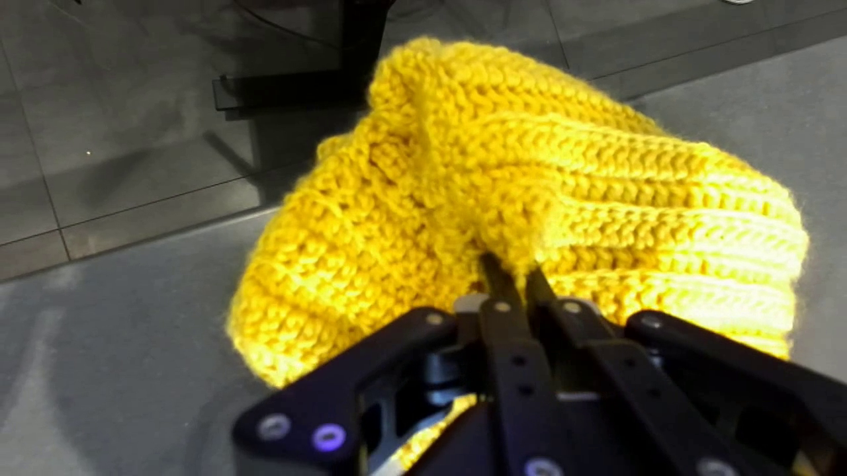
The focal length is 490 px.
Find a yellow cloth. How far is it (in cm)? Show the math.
Location: (371, 232)
Edge pixels: (273, 216), (785, 188)
Span in the image = sqrt((785 - 273)^2 + (216 - 188)^2) = 513 px
Physical span ≈ 19.6 cm
Depth = focal length * physical span / span in the image = 490 * 19.6 / 513 = 18.7 cm
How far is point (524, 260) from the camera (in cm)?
15.1
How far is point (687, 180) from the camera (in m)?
0.177
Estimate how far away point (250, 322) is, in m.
0.162
